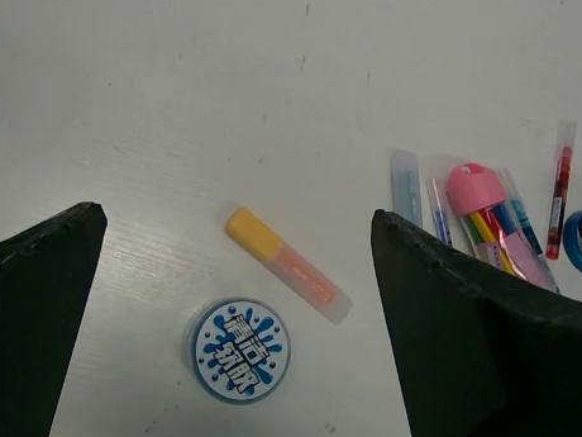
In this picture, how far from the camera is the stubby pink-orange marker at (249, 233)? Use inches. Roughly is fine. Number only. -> 15
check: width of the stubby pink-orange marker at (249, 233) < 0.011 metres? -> no
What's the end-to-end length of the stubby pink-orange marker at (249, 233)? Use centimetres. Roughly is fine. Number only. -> 12
